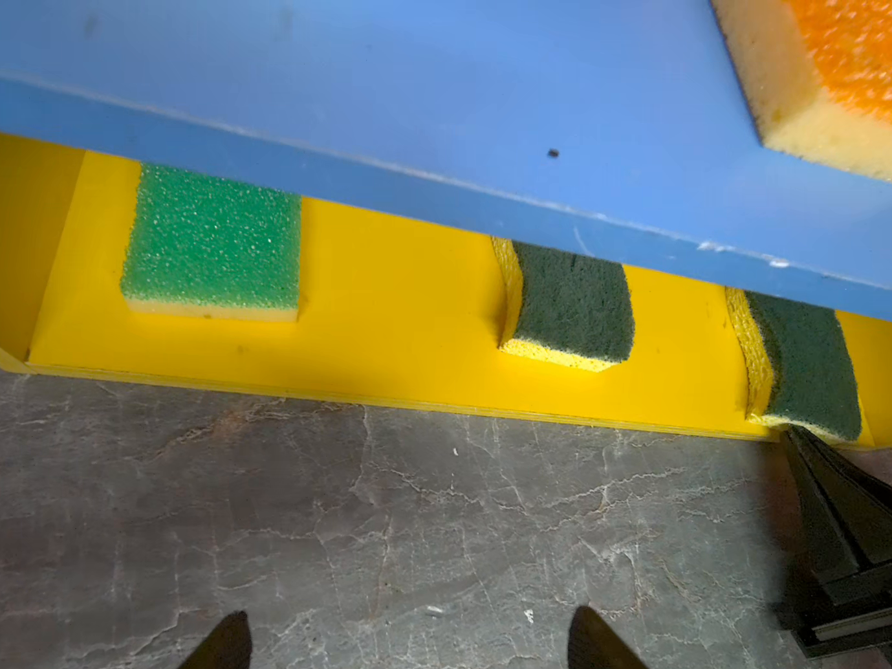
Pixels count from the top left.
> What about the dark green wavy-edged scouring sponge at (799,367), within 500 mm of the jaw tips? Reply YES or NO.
YES
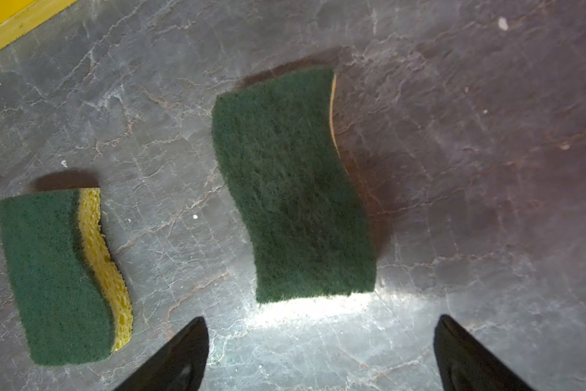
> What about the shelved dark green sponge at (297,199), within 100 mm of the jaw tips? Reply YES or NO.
YES
